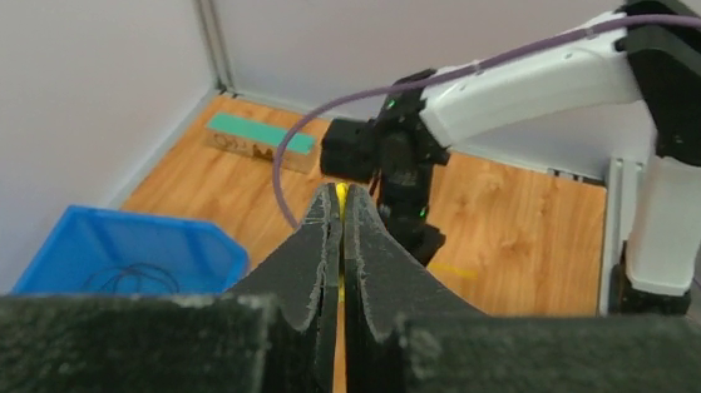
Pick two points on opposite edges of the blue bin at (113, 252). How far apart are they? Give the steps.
True size: about 24.9 cm
Opposite edges: (41, 249), (245, 251)
Size in the image = sqrt((245 - 41)^2 + (251 - 249)^2) = 204 px
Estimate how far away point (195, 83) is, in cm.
103.0
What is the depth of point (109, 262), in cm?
76.6
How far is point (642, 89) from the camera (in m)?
0.40
